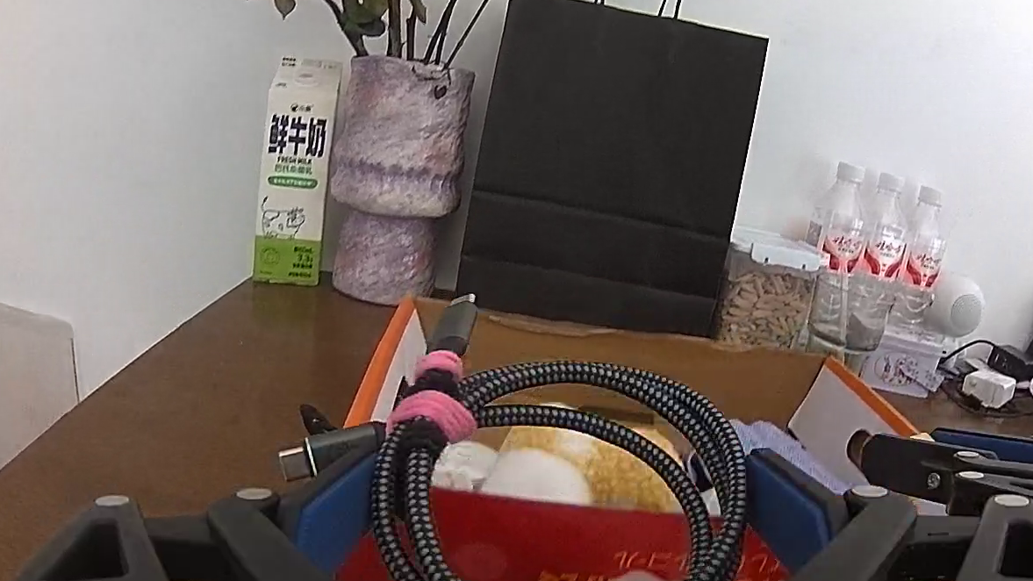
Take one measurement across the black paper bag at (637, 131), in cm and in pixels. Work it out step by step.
True span ≈ 24.6 cm
Edges: (489, 103), (746, 152)
Span in pixels = √((746 − 489)² + (152 − 103)²) = 262 px
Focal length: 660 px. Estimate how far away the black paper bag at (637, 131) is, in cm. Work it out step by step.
Depth = focal length × true span / span in pixels = 660 × 24.6 / 262 = 62.0 cm
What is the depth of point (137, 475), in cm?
29.8
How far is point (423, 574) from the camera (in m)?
0.12
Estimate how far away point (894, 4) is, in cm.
66.4
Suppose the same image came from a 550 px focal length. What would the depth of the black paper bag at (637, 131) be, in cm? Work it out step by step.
Depth = focal length × true span / span in pixels = 550 × 24.6 / 262 = 51.6 cm
